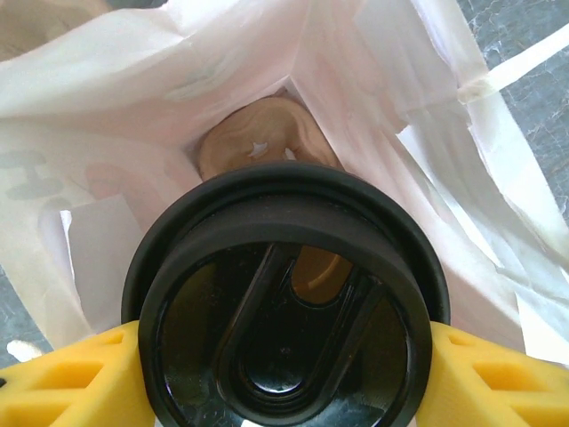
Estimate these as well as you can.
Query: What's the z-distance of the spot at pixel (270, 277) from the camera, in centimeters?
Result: Close to 7.8 cm.
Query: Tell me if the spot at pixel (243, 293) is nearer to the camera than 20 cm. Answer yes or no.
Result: Yes
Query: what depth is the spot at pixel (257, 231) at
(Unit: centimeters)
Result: Roughly 7.3 cm from the viewpoint.
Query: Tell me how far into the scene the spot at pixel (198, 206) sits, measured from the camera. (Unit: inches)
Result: 3.5 in or so.
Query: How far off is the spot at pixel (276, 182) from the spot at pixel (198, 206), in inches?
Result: Somewhere around 0.8 in.
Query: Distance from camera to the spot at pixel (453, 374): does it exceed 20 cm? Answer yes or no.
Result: No
